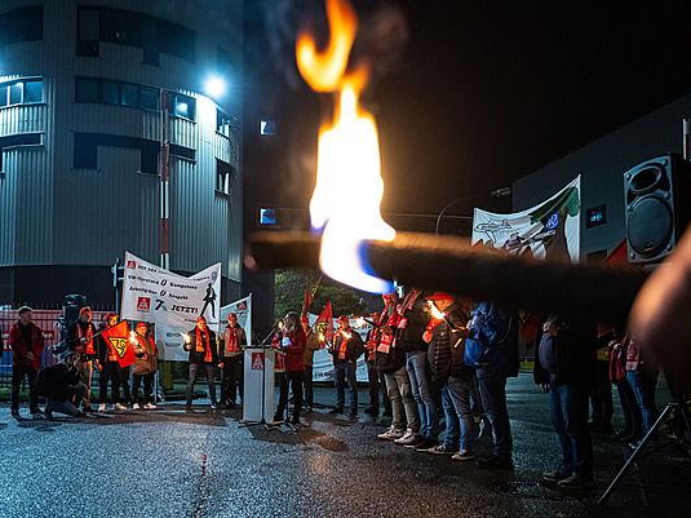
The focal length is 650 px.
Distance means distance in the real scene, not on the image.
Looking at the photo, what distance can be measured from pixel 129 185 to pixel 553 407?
85.6 ft

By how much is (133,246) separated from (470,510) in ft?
85.9

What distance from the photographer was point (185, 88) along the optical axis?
102 ft

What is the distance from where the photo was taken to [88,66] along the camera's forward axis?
28945 millimetres

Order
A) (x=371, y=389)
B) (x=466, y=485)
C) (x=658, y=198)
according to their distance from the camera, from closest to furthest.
(x=658, y=198) < (x=466, y=485) < (x=371, y=389)

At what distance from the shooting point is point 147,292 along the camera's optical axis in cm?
1466

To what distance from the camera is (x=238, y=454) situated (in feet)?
26.6

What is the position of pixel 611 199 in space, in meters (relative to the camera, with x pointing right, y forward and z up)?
(12.10, 29.09, 2.70)

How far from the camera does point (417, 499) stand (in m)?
5.66

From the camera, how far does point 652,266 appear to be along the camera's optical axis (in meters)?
1.02

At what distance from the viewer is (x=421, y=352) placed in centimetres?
868

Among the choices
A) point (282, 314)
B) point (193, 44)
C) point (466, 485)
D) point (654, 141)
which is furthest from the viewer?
point (282, 314)

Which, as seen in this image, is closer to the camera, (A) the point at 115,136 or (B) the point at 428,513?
(B) the point at 428,513

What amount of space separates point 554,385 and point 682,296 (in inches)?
232

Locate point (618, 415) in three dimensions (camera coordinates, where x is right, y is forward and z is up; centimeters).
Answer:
(554, 1299, -318)

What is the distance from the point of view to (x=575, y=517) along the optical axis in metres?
5.10

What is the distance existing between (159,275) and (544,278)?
578 inches

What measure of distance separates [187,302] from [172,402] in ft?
8.15

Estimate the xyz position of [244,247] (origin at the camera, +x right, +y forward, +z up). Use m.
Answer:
(-0.19, 1.24, 0.02)

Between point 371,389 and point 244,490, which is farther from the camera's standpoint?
point 371,389

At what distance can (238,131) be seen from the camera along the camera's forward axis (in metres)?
34.4

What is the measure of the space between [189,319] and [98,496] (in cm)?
938

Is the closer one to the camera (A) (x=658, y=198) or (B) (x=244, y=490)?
(A) (x=658, y=198)
